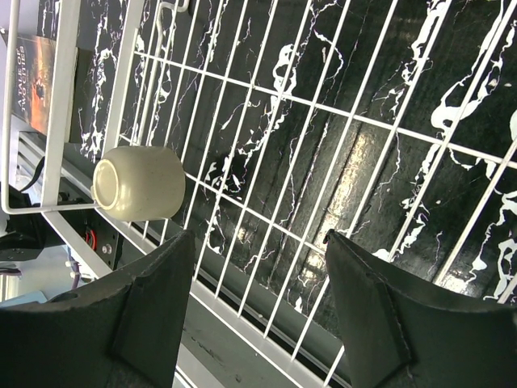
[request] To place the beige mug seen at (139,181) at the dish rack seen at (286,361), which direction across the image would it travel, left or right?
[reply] Right
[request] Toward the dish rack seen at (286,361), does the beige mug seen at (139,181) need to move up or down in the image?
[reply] Down
